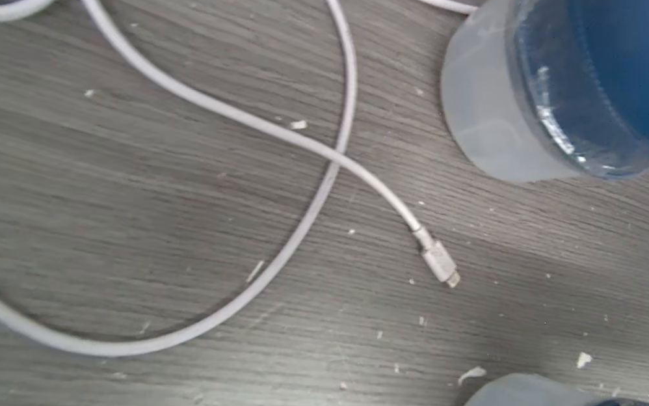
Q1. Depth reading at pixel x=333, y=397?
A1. 178 millimetres

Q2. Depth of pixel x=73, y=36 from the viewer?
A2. 156 millimetres

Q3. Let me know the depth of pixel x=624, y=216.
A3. 245 millimetres

